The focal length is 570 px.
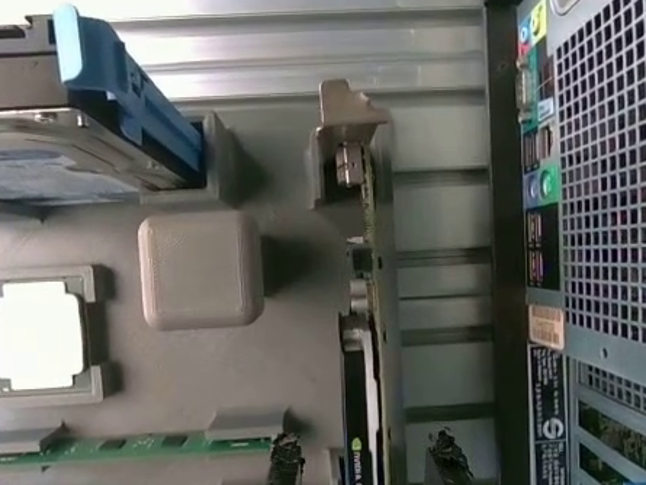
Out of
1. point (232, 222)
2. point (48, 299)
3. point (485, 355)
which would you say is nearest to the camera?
point (232, 222)

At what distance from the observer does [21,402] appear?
267 millimetres

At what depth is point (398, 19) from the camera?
0.292 m

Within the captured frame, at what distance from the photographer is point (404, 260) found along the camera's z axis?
28.8cm

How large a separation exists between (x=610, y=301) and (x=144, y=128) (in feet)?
0.531

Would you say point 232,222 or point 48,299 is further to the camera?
point 48,299

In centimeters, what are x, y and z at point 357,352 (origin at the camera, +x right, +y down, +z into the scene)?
(1.3, 4.0, 20.6)

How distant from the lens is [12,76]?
13.3cm

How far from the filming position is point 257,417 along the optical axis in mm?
274

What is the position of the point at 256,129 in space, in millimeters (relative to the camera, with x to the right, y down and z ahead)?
(-33, -55, 287)

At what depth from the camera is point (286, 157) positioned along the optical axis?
0.940 ft

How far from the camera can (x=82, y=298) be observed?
0.268 metres

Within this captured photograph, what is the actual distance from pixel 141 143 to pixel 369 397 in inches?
4.54

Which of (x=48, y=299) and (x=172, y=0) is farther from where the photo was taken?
(x=172, y=0)

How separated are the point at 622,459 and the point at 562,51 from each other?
0.158 metres

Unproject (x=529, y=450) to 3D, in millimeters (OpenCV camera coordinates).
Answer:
(101, 102, 270)

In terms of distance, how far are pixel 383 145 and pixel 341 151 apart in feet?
0.281

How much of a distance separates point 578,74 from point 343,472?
0.185 meters

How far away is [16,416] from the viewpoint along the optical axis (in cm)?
27.6

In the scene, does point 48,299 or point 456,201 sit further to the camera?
point 456,201

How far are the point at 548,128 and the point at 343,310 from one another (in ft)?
0.409

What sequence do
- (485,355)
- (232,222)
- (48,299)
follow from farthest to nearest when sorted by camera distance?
(485,355) > (48,299) > (232,222)

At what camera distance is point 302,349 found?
0.925 ft
